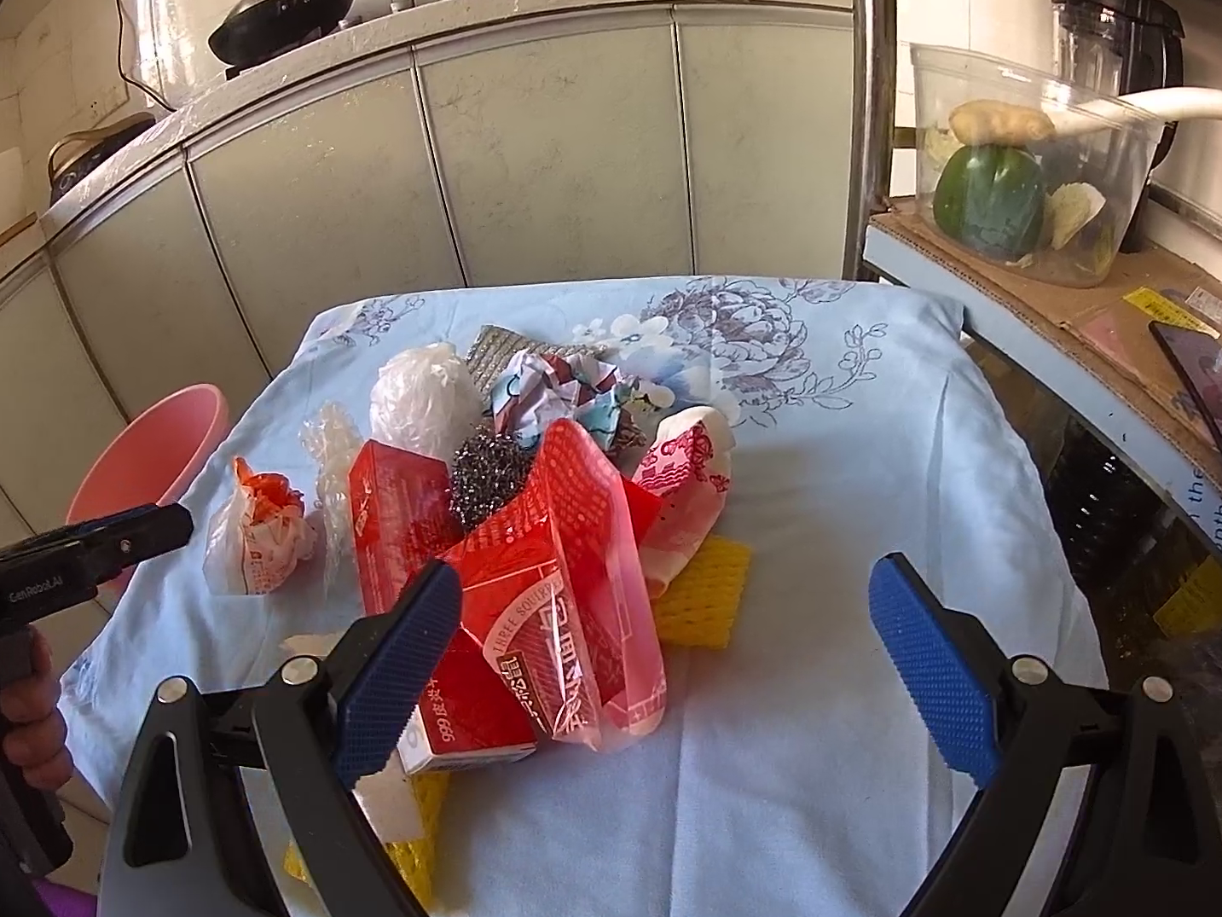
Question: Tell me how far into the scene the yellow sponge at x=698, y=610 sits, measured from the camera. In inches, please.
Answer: about 7.0 inches

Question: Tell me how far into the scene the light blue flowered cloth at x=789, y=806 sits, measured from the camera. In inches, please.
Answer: about 5.2 inches

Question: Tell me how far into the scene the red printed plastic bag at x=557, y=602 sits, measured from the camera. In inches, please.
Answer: about 5.8 inches

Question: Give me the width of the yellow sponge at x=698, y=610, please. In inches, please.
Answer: about 1.0 inches

